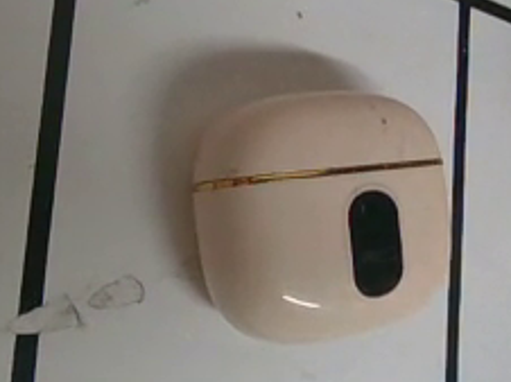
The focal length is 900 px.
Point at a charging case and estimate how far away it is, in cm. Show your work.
Location: (319, 218)
Edges: (306, 94), (338, 338)
Apparent size = sqrt((338 - 306)^2 + (338 - 94)^2) = 246 px
Actual size ≈ 4.4 cm
Distance = focal length * actual size / apparent size = 900 * 4.4 / 246 = 16.1 cm
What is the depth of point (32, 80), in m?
0.148
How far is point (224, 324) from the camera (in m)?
0.167
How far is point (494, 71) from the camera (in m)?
0.220
